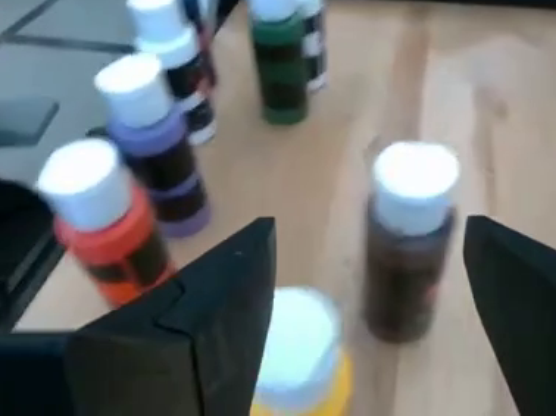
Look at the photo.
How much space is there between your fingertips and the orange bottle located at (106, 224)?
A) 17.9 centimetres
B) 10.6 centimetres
B)
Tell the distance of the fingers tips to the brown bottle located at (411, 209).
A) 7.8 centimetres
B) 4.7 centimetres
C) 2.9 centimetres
B)
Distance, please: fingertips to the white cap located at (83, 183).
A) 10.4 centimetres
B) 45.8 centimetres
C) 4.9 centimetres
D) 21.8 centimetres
A)
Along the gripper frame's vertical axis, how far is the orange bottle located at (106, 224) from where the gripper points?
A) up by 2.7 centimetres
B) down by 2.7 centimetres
B)
